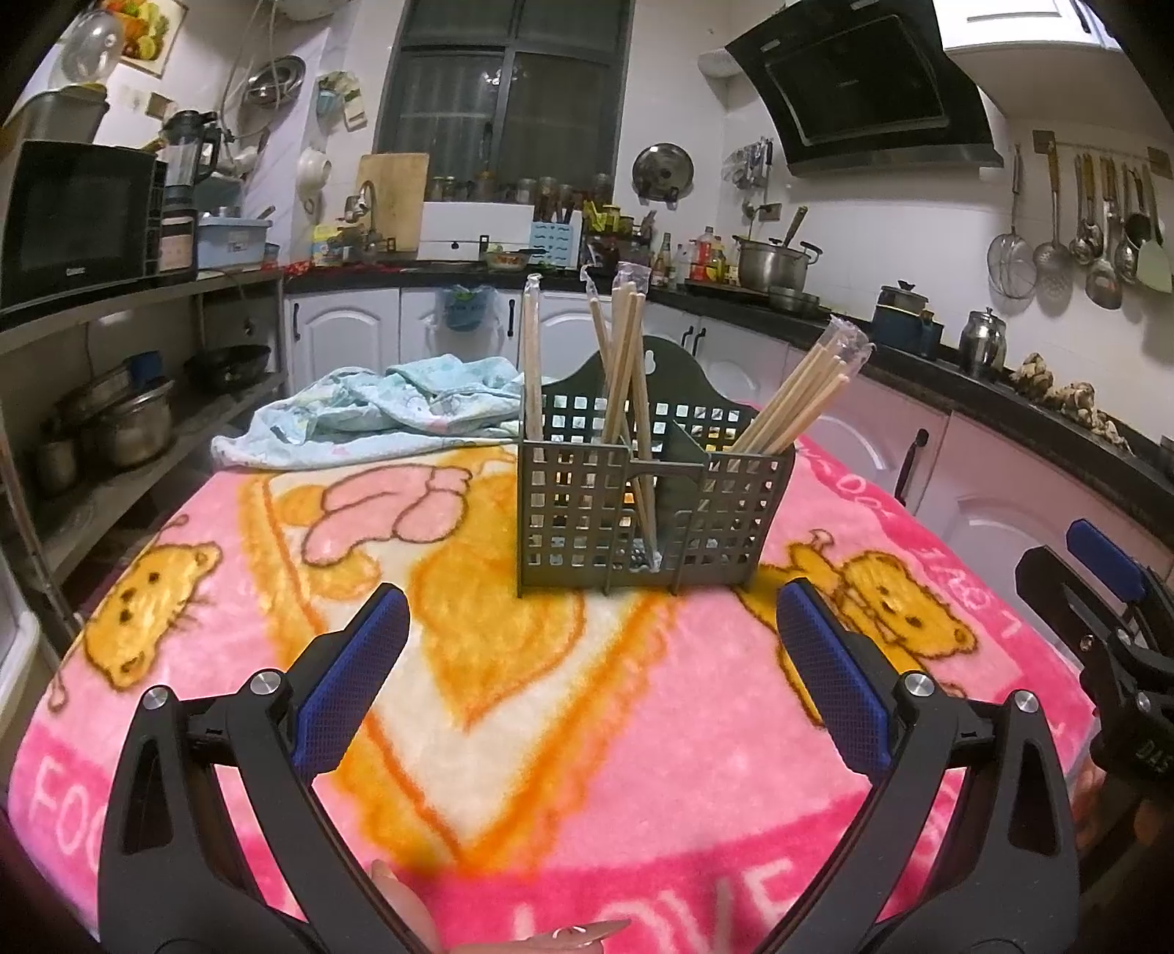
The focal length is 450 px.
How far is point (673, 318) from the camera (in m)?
1.285
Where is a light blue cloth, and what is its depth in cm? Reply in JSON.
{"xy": [356, 415], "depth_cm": 46.5}
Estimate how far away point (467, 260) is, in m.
1.789
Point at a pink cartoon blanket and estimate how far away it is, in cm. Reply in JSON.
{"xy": [556, 759], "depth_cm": 18.0}
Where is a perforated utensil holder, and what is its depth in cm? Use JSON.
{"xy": [580, 538], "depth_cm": 28.3}
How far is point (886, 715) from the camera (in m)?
0.057
